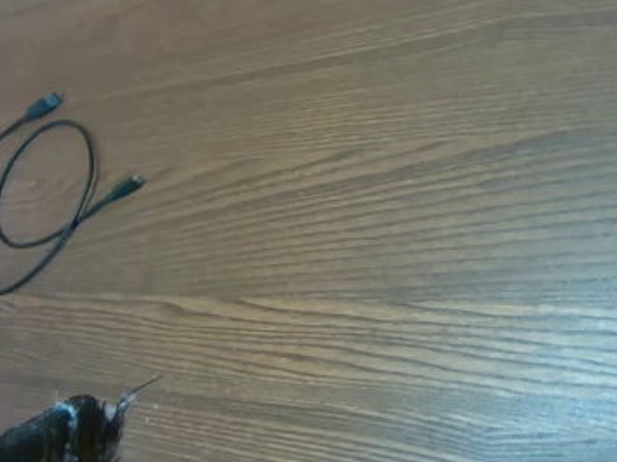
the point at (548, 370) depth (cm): 31.1
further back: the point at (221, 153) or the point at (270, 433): point at (221, 153)
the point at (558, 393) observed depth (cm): 30.4
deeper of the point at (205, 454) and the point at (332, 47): point at (332, 47)
